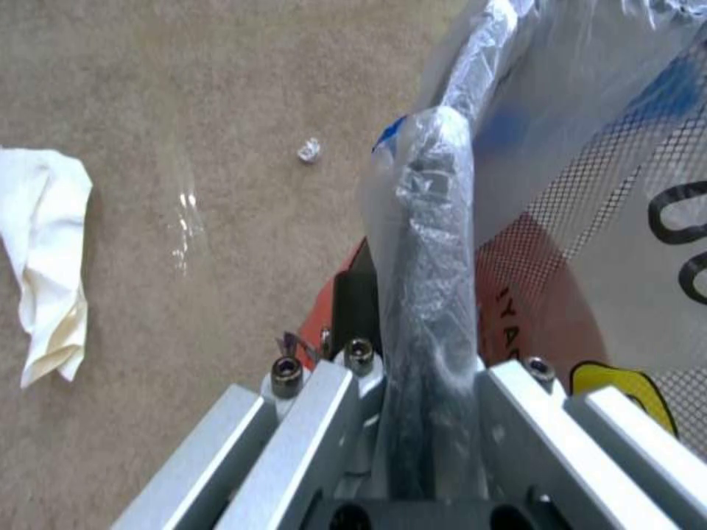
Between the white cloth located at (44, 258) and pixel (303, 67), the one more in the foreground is the white cloth located at (44, 258).
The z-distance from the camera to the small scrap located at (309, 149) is 53.2 cm.
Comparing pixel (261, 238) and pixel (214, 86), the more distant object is pixel (214, 86).
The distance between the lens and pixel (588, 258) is 19.8 cm.
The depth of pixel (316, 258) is 48.4 cm.
